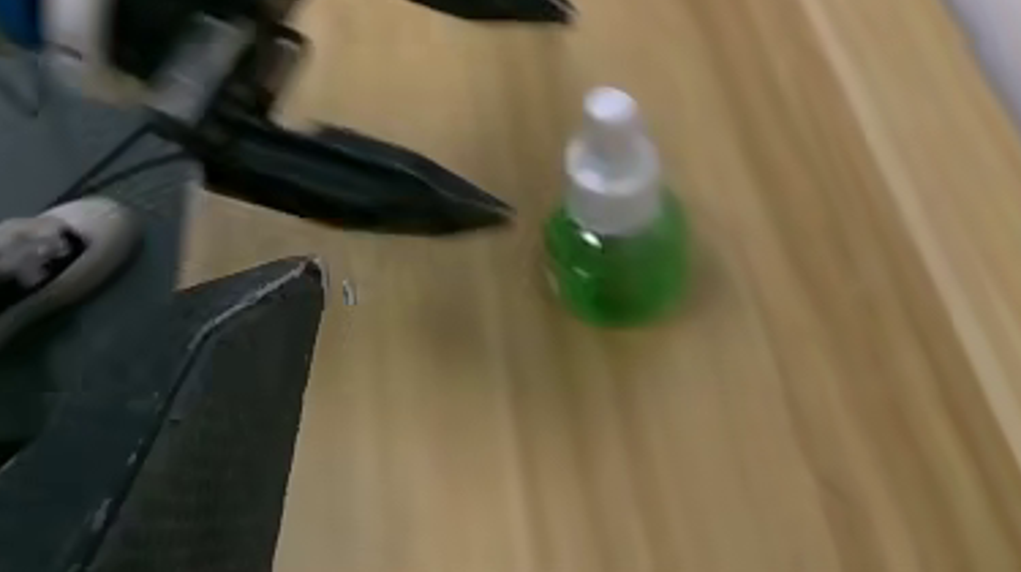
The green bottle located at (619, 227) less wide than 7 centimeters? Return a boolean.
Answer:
True
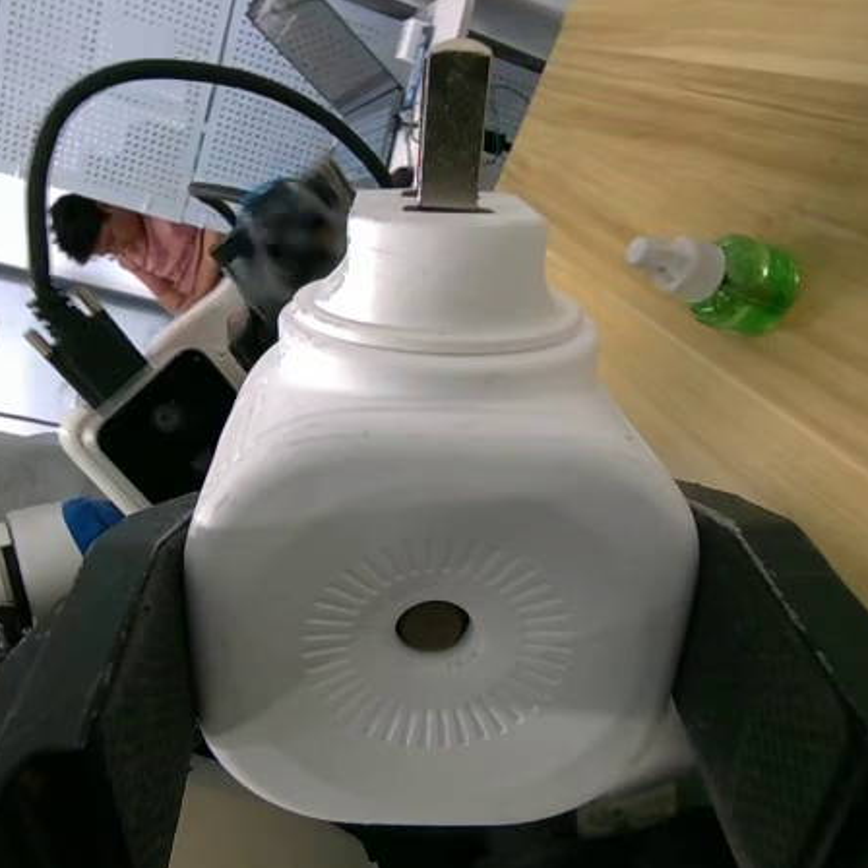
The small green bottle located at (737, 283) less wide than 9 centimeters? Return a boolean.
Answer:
True
